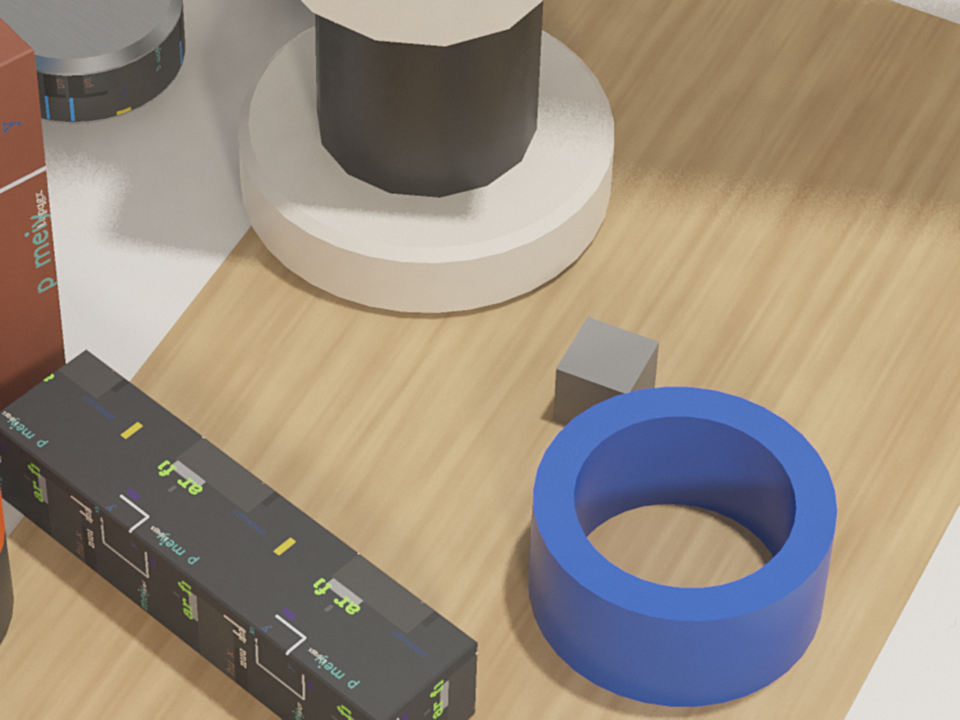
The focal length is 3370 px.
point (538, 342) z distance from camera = 1.26 m
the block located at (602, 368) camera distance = 1.22 m
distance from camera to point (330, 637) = 1.12 m
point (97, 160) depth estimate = 1.32 m
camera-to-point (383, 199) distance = 1.26 m
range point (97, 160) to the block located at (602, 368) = 0.24 m
